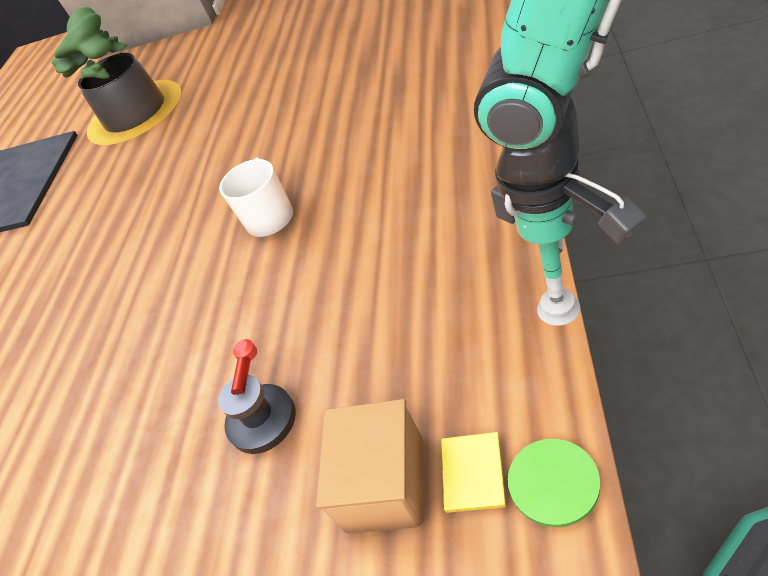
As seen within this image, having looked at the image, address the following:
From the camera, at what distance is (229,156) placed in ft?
4.49

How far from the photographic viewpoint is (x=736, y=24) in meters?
2.64

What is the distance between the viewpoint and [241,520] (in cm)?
81.6

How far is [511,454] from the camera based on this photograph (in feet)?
2.52

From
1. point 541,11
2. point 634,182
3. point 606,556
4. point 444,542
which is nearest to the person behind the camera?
point 541,11

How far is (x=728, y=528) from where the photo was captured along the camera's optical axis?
149.0 cm

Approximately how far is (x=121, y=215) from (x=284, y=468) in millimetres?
754

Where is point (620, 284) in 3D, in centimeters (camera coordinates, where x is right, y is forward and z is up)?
(73.0, 200.2, 1.1)

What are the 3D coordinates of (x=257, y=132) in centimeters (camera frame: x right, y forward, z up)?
(-27.2, 139.6, 33.5)

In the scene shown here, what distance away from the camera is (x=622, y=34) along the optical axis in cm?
282.8

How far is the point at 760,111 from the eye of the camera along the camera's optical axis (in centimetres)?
229.5

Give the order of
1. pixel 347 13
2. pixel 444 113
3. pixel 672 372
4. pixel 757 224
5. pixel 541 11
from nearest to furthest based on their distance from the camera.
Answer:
1. pixel 541 11
2. pixel 444 113
3. pixel 347 13
4. pixel 672 372
5. pixel 757 224

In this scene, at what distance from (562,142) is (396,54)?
102.7 centimetres

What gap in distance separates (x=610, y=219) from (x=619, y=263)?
5.437ft

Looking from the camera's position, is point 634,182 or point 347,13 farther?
point 634,182

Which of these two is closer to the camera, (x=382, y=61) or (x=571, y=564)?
(x=571, y=564)

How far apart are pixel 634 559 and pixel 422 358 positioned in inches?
14.04

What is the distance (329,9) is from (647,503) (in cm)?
147.2

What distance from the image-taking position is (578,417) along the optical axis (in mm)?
772

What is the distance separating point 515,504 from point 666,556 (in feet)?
3.25

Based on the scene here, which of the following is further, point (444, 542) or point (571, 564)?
point (444, 542)

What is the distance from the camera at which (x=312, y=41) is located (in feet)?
5.22

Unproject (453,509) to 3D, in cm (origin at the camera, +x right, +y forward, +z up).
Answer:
(7.9, 73.6, -25.1)
